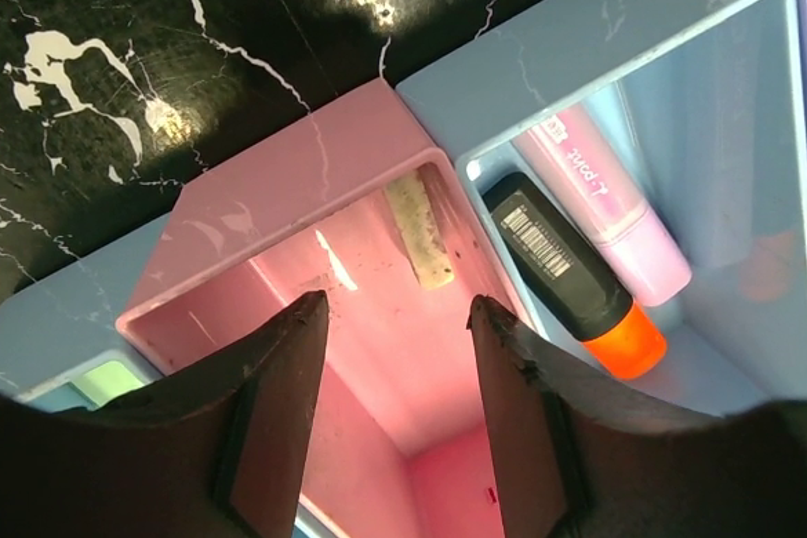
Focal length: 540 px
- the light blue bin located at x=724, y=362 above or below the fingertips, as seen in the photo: below
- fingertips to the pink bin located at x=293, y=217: 5 centimeters
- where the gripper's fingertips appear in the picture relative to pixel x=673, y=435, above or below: above
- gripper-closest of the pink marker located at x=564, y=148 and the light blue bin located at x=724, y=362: the pink marker
